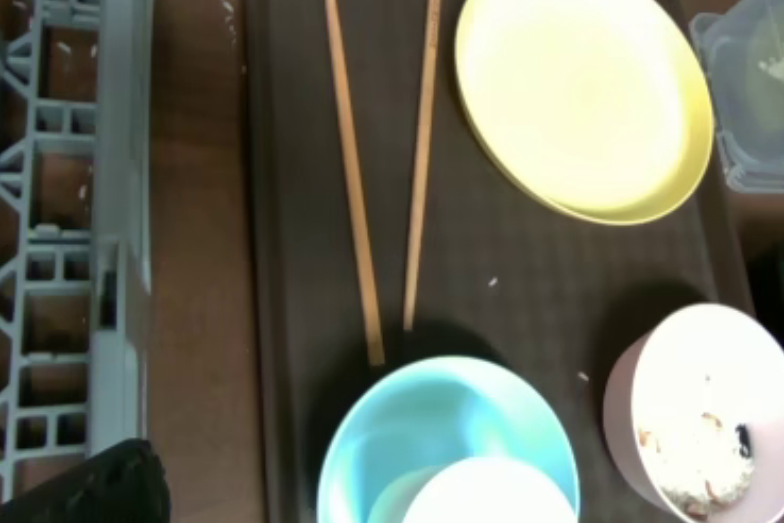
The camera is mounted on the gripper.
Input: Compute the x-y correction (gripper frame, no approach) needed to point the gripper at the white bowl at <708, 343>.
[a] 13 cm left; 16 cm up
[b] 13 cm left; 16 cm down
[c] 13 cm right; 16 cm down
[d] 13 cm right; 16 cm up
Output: c
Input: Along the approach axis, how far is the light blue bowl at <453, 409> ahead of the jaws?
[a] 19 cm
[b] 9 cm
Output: a
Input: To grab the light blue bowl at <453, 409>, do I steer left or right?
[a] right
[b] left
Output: b
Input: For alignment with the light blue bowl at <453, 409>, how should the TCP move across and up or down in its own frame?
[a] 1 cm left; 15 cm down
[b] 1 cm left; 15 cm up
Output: a
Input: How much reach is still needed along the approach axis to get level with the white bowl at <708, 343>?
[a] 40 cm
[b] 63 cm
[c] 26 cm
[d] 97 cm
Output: c
